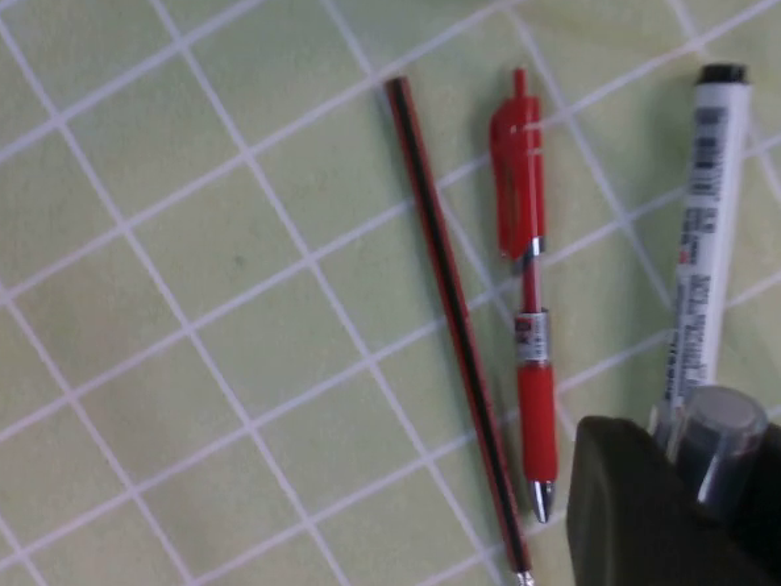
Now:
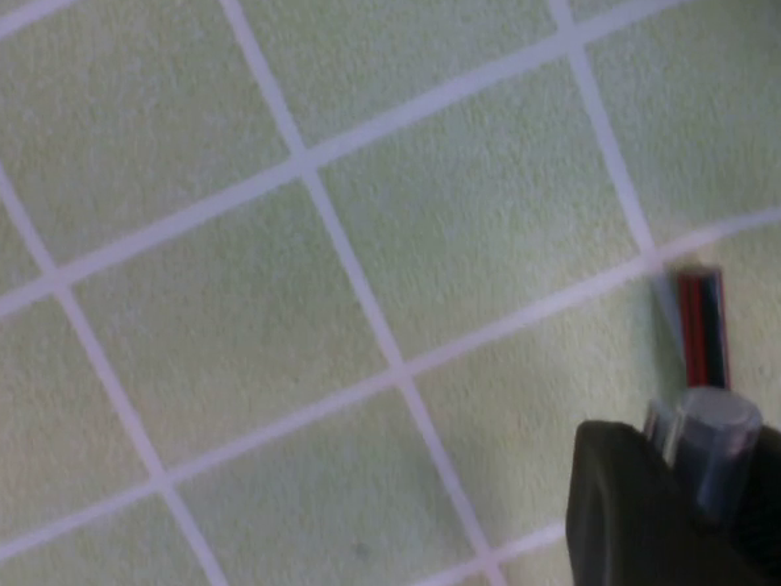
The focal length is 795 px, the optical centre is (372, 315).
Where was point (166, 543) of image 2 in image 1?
[131, 266]
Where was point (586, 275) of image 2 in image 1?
[340, 88]
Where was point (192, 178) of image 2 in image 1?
[125, 55]
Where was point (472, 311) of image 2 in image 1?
[282, 115]
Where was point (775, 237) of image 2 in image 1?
[437, 56]
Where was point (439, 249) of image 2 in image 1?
[260, 82]
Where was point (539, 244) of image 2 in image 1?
[313, 73]
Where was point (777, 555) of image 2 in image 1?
on the gripper
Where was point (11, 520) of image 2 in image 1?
[45, 260]
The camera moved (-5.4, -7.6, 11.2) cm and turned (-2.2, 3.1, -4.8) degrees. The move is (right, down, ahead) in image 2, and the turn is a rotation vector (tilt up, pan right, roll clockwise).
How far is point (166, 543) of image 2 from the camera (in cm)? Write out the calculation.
Same point in image 1: (131, 266)
Lens distortion: small
Corrected for the turn = (131, 266) rotated by (2.2, -3.1, 4.8) degrees = (89, 212)
Disparity in y = 212 − 543 = -331 px
Pixels from centre = 212 − 315 = -103 px
Depth = (focal length × move down − pixels from centre × move ahead) ÷ disparity = (795 × (-7.6) − (-103) × 11.2) ÷ (-331) = (-6042 − (-1153.6)) ÷ (-331) = -4888.4 ÷ (-331) = 14.8 cm
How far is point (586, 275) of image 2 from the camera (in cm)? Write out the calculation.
Same point in image 1: (340, 88)
Lens distortion: small
Corrected for the turn = (340, 88) rotated by (2.2, -3.1, 4.8) degrees = (317, 50)
Disparity in x = 317 − 586 = -269 px
Pixels from centre = 317 − 372 = -55 px
Depth = (focal length × move right − pixels from centre × move ahead) ÷ disparity = (795 × (-5.4) − (-55) × 11.2) ÷ (-269) = (-4293 − (-616)) ÷ (-269) = -3677 ÷ (-269) = 13.7 cm
